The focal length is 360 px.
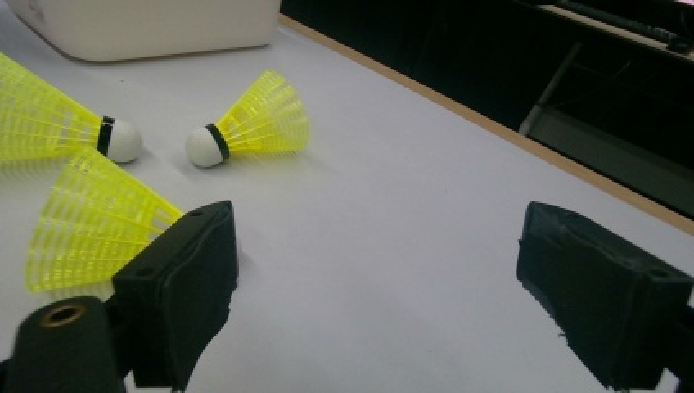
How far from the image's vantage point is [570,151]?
5.020 feet

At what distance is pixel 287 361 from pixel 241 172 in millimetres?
138

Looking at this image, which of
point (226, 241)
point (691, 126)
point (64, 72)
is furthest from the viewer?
point (691, 126)

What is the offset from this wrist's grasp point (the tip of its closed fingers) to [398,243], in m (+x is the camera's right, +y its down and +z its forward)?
(0.026, 0.025, 0.124)

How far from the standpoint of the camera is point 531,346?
0.649 ft

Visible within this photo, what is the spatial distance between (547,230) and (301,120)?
8.06 inches

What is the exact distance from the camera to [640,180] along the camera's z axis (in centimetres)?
144.7

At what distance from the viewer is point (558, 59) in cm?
141.8

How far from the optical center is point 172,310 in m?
0.06

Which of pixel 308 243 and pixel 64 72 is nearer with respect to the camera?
pixel 308 243

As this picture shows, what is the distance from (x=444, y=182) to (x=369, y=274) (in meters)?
0.13

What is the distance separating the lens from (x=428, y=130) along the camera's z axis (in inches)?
15.11

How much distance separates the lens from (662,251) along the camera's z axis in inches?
12.08

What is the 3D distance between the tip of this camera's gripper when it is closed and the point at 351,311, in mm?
93

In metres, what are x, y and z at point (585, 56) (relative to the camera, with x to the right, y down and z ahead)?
(0.933, -0.547, 1.380)

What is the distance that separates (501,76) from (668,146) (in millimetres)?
694

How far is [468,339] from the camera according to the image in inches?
7.54

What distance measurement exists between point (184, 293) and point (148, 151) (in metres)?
0.22

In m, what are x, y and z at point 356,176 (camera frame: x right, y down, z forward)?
(0.008, -0.016, 0.284)

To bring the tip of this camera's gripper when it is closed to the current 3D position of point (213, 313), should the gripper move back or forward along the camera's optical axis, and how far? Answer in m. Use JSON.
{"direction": "back", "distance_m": 0.034}

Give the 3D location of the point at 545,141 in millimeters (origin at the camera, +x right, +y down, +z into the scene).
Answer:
(877, -240, 1557)

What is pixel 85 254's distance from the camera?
13.9 cm

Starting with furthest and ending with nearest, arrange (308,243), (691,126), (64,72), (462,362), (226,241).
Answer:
(691,126) → (64,72) → (308,243) → (462,362) → (226,241)

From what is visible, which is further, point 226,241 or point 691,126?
point 691,126

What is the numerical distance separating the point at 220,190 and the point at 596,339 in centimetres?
21.3

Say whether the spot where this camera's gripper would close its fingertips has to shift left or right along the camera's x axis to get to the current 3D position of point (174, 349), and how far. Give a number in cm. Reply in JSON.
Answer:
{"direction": "left", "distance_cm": 4.0}

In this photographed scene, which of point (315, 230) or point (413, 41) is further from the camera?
point (413, 41)
